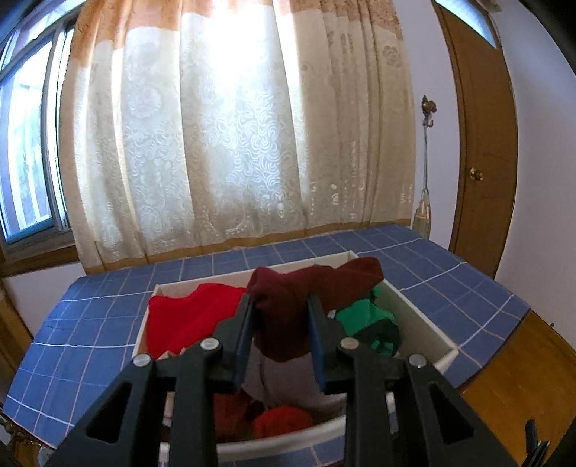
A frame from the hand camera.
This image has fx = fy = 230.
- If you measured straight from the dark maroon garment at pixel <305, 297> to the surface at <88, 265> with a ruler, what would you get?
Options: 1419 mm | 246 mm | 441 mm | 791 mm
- 791 mm
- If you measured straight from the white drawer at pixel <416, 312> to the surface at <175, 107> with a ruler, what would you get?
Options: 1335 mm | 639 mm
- 639 mm
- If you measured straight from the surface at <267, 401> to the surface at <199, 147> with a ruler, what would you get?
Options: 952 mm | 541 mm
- 541 mm
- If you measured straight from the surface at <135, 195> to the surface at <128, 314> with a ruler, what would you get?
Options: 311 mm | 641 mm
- 311 mm
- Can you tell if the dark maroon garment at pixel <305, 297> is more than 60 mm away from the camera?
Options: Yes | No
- Yes
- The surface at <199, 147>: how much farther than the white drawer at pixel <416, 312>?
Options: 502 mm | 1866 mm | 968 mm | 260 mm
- 260 mm
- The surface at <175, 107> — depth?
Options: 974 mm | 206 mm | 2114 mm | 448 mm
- 448 mm
